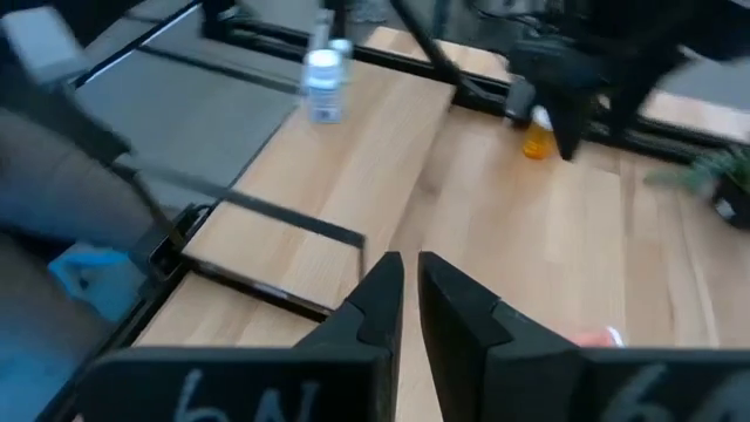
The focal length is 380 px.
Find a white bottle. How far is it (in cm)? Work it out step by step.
Location: (324, 59)
Edges: (323, 49), (323, 122)
Size in pixels = 122 − 49 = 73 px
Physical size ≈ 9.3 cm
Distance = focal length × physical size ÷ size in pixels = 380 × 9.3 ÷ 73 = 48.4 cm
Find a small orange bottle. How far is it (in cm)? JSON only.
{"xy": [540, 135], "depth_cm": 53.7}
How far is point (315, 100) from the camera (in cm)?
49.4
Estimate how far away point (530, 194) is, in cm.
52.0
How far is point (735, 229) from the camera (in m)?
0.498
